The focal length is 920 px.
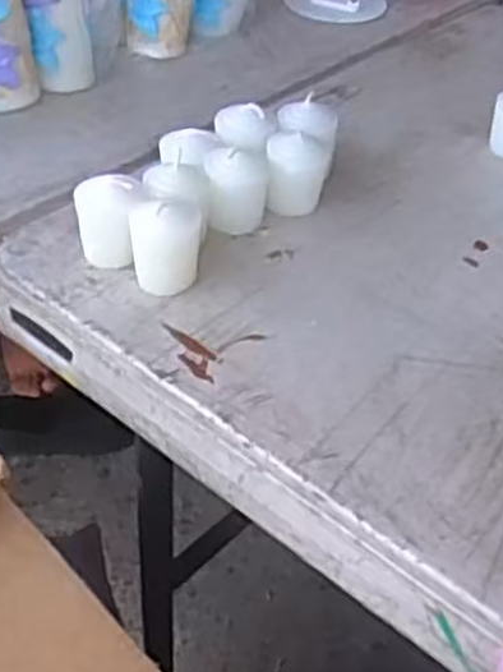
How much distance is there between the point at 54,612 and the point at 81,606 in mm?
12

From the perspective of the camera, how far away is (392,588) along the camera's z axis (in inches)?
15.63

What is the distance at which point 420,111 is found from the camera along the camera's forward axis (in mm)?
697

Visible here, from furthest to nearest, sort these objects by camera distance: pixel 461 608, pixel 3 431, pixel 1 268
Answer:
pixel 3 431 → pixel 1 268 → pixel 461 608

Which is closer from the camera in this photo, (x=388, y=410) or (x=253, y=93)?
(x=388, y=410)

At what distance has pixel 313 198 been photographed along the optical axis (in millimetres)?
569

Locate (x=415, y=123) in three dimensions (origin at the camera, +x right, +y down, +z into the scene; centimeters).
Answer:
(12.2, -15.8, 68.2)

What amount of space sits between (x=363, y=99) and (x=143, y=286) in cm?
29.3

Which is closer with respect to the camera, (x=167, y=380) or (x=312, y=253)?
(x=167, y=380)

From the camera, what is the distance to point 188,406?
453 mm

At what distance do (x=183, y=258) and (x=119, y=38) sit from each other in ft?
1.01

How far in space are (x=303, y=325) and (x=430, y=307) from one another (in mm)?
75

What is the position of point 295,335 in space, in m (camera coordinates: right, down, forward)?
(0.023, 0.000, 0.486)

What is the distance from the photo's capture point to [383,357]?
1.560 feet

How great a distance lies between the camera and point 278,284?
20.38 inches

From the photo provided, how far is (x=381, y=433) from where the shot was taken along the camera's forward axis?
0.43 m

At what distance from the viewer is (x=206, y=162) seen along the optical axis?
0.54 metres

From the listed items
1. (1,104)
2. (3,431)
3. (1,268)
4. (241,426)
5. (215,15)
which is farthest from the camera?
(3,431)

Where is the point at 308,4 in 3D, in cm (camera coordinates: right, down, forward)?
(5.3, -31.2, 85.9)

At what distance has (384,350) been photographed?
480 millimetres

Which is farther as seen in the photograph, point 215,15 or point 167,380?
point 215,15

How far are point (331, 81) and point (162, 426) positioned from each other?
38.9 cm

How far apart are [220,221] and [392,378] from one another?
153 millimetres
